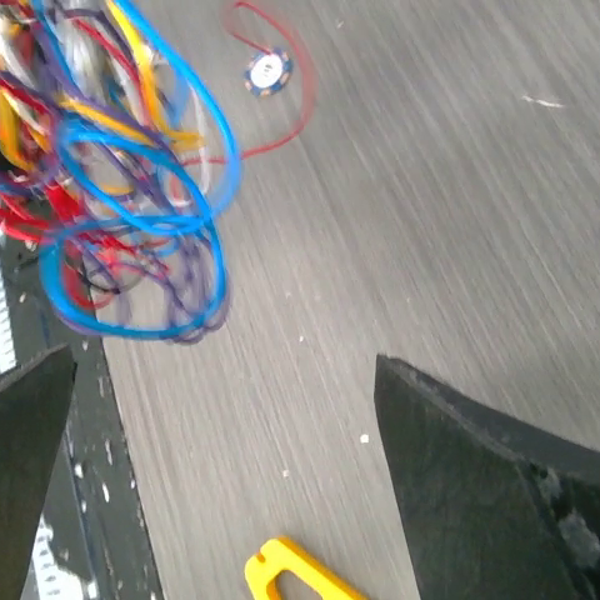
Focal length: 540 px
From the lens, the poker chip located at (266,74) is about 0.43 m away.
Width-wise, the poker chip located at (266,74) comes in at 0.04 m.
